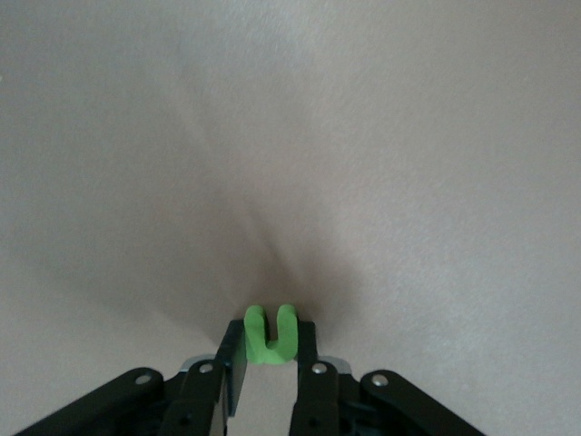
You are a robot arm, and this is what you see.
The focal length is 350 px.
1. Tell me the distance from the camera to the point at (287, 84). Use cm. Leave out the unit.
13.8
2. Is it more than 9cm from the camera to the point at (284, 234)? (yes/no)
Yes.
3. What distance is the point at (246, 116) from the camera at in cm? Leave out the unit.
14.0
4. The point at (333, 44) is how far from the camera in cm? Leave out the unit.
13.6
